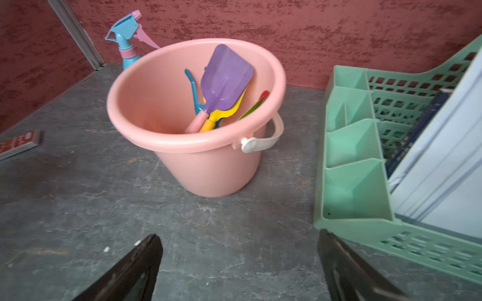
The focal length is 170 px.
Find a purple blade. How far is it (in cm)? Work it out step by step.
Location: (230, 72)
Endpoints: (204, 71), (240, 94)
Size in pixels = √((240 - 204)² + (94 - 71)²) = 43 px
Physical size ≈ 7.0 cm
Depth = focal length · physical size / size in pixels = 170 · 7.0 / 43 = 27.7 cm
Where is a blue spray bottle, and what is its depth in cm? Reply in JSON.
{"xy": [128, 29], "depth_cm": 33.9}
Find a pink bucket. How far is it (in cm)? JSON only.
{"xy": [211, 160], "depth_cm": 19.1}
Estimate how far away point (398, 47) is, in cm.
39.0
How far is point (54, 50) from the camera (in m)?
0.577
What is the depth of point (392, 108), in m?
0.338
